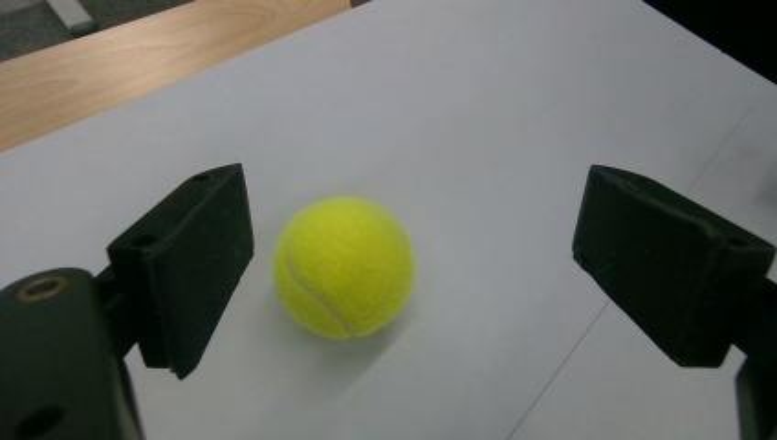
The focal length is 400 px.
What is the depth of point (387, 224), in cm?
17.8
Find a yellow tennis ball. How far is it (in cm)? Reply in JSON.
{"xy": [343, 266], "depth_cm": 16.1}
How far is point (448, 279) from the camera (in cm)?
23.3
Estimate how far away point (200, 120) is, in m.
0.261
